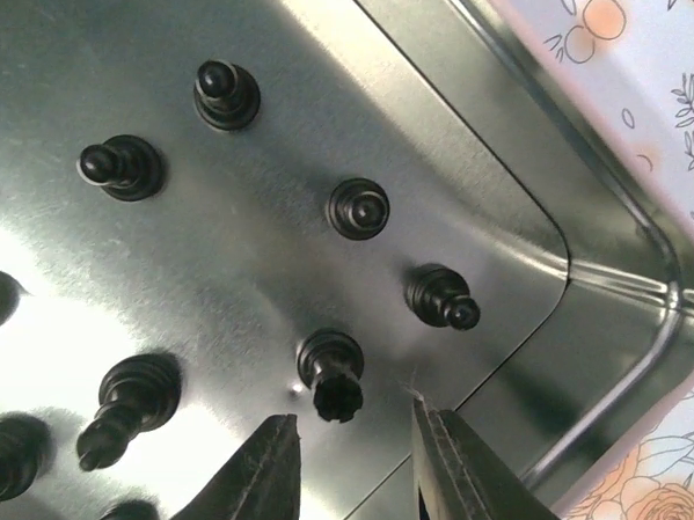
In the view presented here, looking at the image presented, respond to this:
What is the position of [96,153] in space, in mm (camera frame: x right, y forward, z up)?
(-53, 105, 22)

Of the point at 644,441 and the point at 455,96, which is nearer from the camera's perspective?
the point at 455,96

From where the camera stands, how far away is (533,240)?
0.136m

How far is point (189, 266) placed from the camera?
0.422 feet

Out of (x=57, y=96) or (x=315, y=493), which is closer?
(x=57, y=96)

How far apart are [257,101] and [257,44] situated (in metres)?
0.015

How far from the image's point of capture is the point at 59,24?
118mm

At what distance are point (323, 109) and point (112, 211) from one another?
0.192 ft

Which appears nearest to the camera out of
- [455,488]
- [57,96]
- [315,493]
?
[455,488]

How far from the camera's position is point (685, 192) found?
0.470 ft

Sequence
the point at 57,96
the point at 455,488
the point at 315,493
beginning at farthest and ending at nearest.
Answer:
the point at 315,493
the point at 57,96
the point at 455,488

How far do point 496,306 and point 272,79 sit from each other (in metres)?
0.085

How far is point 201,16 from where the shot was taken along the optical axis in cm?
12.1

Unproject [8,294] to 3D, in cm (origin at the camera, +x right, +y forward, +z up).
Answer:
(-8.4, 12.4, -0.9)

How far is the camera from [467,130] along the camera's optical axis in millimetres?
131

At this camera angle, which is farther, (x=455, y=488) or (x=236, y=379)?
(x=236, y=379)

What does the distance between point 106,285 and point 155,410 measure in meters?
0.034

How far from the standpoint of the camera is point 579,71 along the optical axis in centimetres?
13.6

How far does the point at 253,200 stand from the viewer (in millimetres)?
128

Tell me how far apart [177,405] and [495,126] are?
11.1 centimetres

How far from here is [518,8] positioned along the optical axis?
132 millimetres

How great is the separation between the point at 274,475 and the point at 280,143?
0.269 feet

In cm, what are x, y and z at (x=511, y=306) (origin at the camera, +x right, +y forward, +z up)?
(4.6, 13.8, -1.3)
